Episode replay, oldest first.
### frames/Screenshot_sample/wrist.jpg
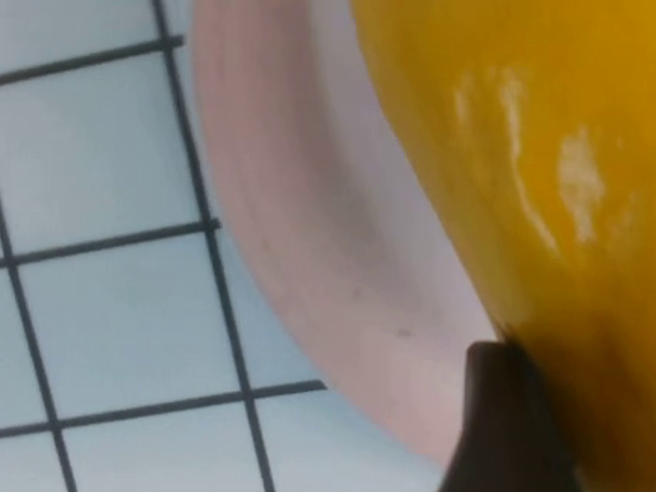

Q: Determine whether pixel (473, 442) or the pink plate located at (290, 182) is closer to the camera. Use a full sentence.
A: Between pixel (473, 442) and the pink plate located at (290, 182), the one more in the foreground is pixel (473, 442).
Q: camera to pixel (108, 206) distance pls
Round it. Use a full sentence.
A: From the viewpoint of this photo, pixel (108, 206) is 22cm away.
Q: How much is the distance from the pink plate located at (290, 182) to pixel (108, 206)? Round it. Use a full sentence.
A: The estimated distance from pixel (108, 206) to the pink plate located at (290, 182) is 5cm.
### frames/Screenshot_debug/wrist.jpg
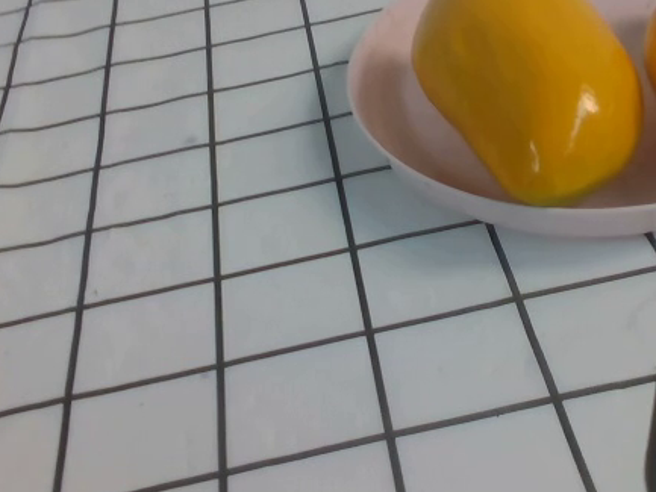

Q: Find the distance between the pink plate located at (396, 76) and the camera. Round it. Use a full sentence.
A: In this image, the depth of the pink plate located at (396, 76) is roughly 38cm.
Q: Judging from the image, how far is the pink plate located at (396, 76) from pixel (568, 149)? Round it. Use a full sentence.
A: A string stretched from the pink plate located at (396, 76) to pixel (568, 149) would measure 12cm.
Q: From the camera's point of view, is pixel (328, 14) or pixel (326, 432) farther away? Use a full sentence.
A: Seen from the camera, of pixel (326, 432) and pixel (328, 14) the further one is pixel (328, 14).
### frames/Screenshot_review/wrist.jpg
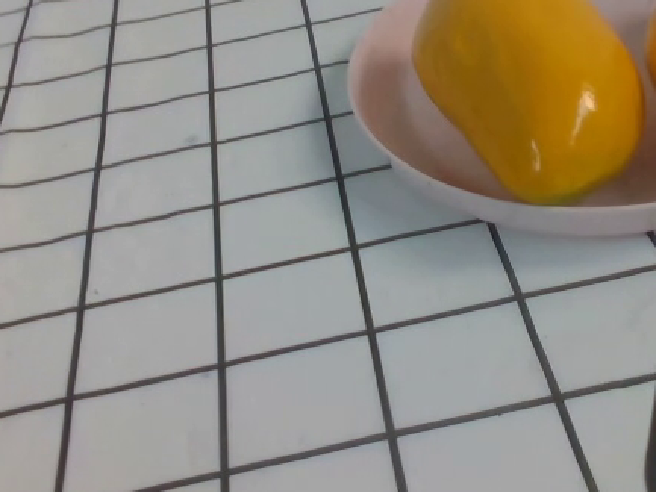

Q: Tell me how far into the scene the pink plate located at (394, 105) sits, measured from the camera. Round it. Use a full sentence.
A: Seen from the camera, the pink plate located at (394, 105) lies at a depth of 36cm.
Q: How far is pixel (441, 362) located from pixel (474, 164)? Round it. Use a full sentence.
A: The real-world distance between pixel (441, 362) and pixel (474, 164) is approximately 9cm.
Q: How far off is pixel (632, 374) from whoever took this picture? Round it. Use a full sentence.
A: In camera coordinates, pixel (632, 374) has a depth of 26cm.
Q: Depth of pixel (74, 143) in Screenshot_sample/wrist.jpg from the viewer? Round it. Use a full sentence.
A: The depth of pixel (74, 143) in Screenshot_sample/wrist.jpg is 22cm.
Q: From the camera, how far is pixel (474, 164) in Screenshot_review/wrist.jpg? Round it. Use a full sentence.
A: Pixel (474, 164) in Screenshot_review/wrist.jpg appears at a camera distance of 33cm.
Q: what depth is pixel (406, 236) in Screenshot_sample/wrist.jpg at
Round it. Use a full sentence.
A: The distance between the lens and pixel (406, 236) in Screenshot_sample/wrist.jpg is 20cm.
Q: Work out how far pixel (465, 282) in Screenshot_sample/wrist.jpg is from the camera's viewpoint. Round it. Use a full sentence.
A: The scene depth at pixel (465, 282) in Screenshot_sample/wrist.jpg is 20cm.
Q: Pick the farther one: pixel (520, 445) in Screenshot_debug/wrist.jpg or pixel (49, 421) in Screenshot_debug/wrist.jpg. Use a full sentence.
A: Of pixel (520, 445) in Screenshot_debug/wrist.jpg and pixel (49, 421) in Screenshot_debug/wrist.jpg, the one with the larger depth is pixel (49, 421) in Screenshot_debug/wrist.jpg.
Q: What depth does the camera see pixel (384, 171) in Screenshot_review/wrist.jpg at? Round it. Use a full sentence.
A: Pixel (384, 171) in Screenshot_review/wrist.jpg appears at a camera distance of 35cm.
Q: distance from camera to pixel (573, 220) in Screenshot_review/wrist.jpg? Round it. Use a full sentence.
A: Along the camera's viewing axis, pixel (573, 220) in Screenshot_review/wrist.jpg is 29cm out.
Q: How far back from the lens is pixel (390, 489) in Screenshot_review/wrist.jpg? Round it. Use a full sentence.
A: The estimated depth of pixel (390, 489) in Screenshot_review/wrist.jpg from the camera is 25cm.
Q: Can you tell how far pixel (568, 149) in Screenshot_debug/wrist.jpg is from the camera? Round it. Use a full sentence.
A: Pixel (568, 149) in Screenshot_debug/wrist.jpg sits 28cm from the camera.
